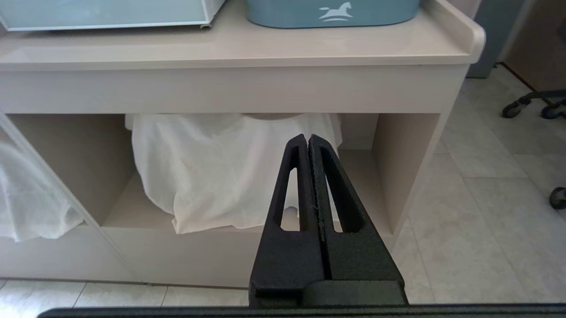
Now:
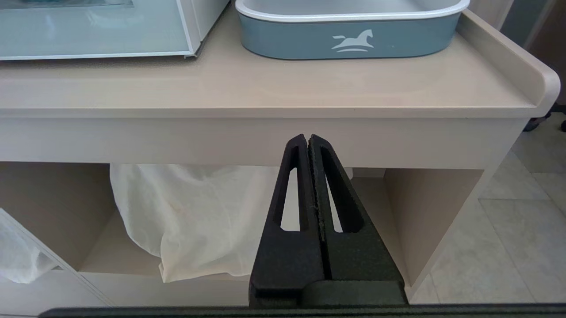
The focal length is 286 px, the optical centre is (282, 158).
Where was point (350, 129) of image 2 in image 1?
[332, 77]
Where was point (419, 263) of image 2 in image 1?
[398, 210]
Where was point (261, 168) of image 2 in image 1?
[262, 123]
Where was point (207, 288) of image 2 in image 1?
[215, 241]
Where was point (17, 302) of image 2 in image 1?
[43, 262]
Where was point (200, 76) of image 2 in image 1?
[214, 40]
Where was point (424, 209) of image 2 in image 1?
[401, 163]
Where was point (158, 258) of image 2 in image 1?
[171, 214]
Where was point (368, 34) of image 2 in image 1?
[347, 6]
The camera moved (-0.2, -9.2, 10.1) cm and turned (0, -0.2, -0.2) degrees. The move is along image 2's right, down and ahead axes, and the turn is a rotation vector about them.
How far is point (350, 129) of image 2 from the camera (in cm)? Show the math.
Match in image 1: (332, 77)
Lens distortion: small
With the camera's turn undone = (332, 77) rotated by (0, 0.2, 0.2) degrees = (333, 77)
Parallax in y = 77 − 129 = -52 px
Pixels from centre = 77 − 158 = -81 px
Depth = (focal length × move down − pixels from centre × move ahead) / parallax = (286 × (-9.2) − (-81) × 10.1) / (-52) = (-2631.2 − (-818.1)) / (-52) = -1813.1 / (-52) = 34.9 cm
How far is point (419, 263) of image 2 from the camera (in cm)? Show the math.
Match in image 1: (398, 210)
Lens distortion: small
With the camera's turn undone = (398, 210) rotated by (0, 0.2, 0.2) degrees = (399, 210)
Parallax in y = 210 − 263 = -53 px
Pixels from centre = 210 − 158 = 52 px
Depth = (focal length × move down − pixels from centre × move ahead) / parallax = (286 × (-9.2) − 52 × 10.1) / (-53) = (-2631.2 − 525.2) / (-53) = -3156.4 / (-53) = 59.6 cm
